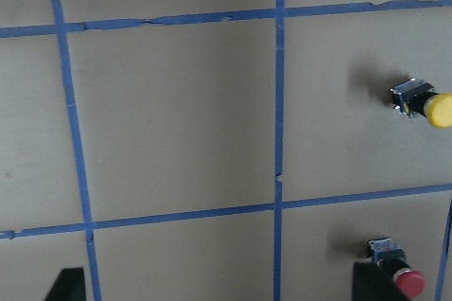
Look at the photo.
the yellow button offset from gripper (L/R) (centimetres; use signs: + is right): +26.0
the yellow button forward distance from tips along the approach axis (centimetres): 30.8
